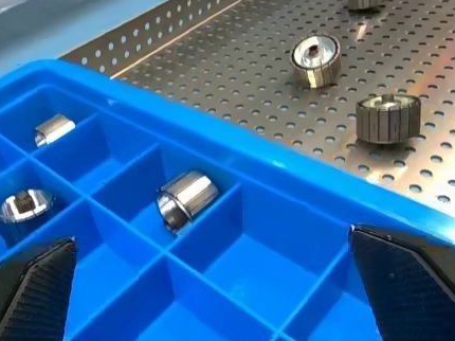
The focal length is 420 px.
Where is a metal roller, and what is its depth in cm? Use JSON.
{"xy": [387, 118], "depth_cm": 24.9}
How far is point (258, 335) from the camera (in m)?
0.152
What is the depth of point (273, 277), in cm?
19.7
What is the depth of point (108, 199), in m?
0.218
